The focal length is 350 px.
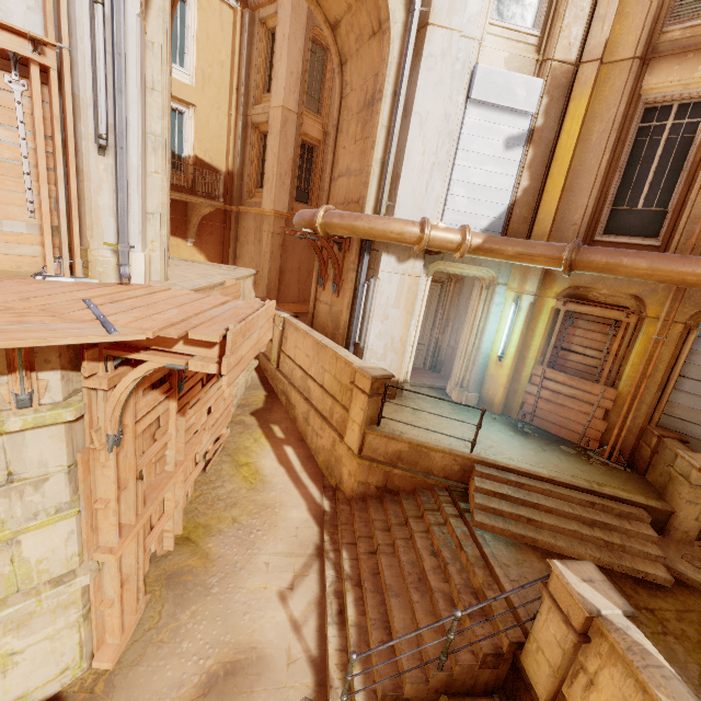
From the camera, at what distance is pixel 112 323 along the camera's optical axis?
3348 millimetres

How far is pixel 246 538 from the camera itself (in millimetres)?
6887

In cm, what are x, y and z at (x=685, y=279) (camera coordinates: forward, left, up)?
(586, -560, 118)

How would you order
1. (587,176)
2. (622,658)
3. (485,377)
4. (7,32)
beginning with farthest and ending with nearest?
(485,377) > (587,176) > (7,32) > (622,658)

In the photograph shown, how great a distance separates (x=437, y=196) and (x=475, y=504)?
6.43m

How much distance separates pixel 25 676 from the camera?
4195mm

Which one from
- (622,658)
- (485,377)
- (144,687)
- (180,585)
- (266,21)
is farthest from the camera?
(266,21)

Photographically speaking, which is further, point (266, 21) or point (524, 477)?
point (266, 21)

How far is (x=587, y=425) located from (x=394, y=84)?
28.0 ft

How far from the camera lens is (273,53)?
15.0 m

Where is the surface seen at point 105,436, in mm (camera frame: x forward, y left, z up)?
(3932, 2746, -964)

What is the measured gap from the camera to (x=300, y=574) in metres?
6.35

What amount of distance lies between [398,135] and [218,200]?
32.5 ft

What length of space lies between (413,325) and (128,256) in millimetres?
6078

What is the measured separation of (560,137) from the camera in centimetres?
769

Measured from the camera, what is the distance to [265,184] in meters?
15.1

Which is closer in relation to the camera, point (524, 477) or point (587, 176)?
point (524, 477)

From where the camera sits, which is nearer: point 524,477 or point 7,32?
point 7,32

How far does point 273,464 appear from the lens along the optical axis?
8.92 m

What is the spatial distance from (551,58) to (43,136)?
9.20 meters

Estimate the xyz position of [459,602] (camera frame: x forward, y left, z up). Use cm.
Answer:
(504, -157, -363)

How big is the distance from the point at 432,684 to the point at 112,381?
5.34 metres

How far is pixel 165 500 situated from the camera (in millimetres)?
6070
